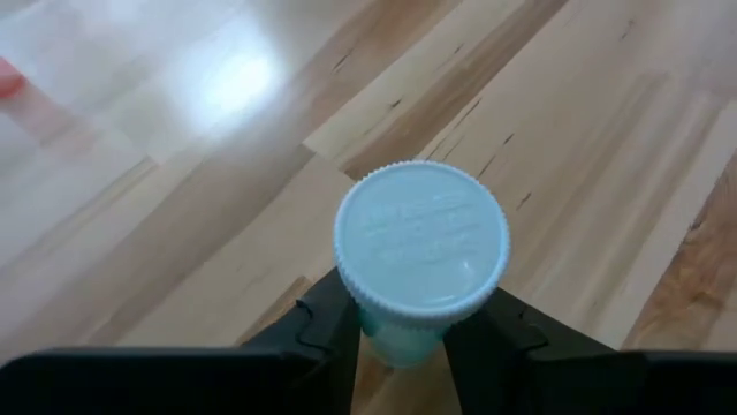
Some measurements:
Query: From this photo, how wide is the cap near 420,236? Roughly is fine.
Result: 3 cm
